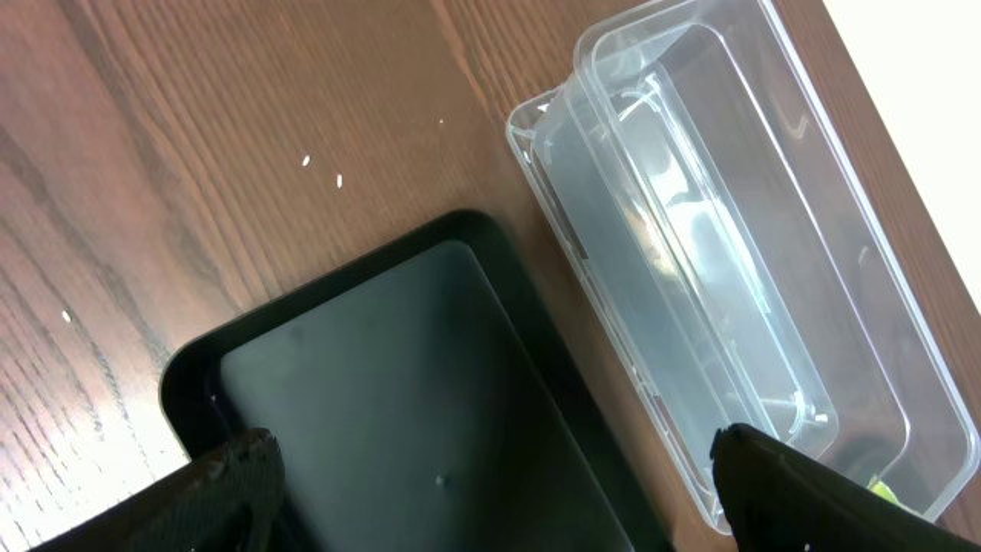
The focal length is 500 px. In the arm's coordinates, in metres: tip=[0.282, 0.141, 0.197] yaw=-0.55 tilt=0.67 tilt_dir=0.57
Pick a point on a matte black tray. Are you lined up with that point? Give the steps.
Matte black tray: pixel (400, 368)
Spot straight below the gripper: (375, 379)
Error right in the image ≈ 0.015 m
Error up in the image ≈ 0.006 m
Image right, in the arm's axes = (cos(yaw), sin(yaw)) = (cos(-0.55), sin(-0.55)) = (0.853, -0.523)
Image up, in the arm's axes = (-sin(yaw), cos(yaw)) = (0.523, 0.853)
Move = error right × image right + error up × image up = 0.015 × (0.853, -0.523) + 0.006 × (0.523, 0.853) = (0.016, -0.003) m
New position = tip + move = (0.282, 0.141) + (0.016, -0.003) = (0.298, 0.138) m
Length of the move = √(0.016² + (-0.003)²) = 0.016 m
Lined up (within 0.02 m)? 0.016 < 0.02, so yes
